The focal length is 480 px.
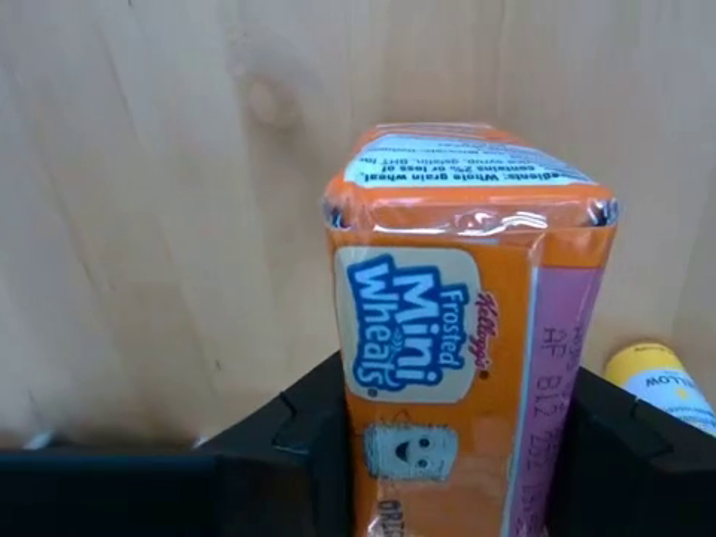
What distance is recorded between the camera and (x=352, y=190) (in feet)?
0.215

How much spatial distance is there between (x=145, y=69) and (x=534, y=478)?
200 millimetres

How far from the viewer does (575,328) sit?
65 millimetres

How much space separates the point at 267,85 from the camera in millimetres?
192

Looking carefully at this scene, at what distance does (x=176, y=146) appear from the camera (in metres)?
0.210

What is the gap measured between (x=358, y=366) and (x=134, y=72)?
0.180 meters

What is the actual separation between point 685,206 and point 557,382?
0.542ft

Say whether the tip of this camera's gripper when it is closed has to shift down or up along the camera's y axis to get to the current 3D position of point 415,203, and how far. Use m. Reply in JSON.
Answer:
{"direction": "up", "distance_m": 0.029}

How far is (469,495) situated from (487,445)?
0.033ft

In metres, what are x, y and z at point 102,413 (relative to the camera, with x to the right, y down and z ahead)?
(-0.151, 0.086, 0.295)

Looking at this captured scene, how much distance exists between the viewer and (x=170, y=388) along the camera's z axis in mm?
277

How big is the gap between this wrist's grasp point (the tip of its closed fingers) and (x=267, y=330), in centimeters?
15.4

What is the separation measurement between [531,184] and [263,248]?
0.574 feet

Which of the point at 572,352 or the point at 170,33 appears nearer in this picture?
the point at 572,352

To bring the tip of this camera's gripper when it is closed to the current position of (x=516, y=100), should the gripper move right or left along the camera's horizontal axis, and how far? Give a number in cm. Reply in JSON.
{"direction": "right", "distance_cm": 4.2}

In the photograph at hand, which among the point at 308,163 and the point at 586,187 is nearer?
the point at 586,187

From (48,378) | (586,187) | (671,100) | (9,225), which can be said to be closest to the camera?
(586,187)

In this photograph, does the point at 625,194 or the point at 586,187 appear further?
the point at 625,194

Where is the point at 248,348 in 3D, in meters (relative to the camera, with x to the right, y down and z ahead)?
(-0.056, 0.042, 0.255)

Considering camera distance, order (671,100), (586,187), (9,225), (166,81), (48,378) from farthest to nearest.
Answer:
1. (48,378)
2. (9,225)
3. (166,81)
4. (671,100)
5. (586,187)

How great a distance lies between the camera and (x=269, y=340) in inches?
9.87

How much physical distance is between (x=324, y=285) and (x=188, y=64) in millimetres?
107

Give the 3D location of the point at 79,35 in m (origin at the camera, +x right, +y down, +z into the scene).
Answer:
(-0.107, -0.090, 0.195)

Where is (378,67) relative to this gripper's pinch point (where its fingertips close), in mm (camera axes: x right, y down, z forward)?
(-11, -96, 74)

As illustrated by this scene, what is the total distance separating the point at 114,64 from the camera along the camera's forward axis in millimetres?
198

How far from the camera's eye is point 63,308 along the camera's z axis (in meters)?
0.261

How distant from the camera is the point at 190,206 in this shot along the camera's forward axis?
22.2cm
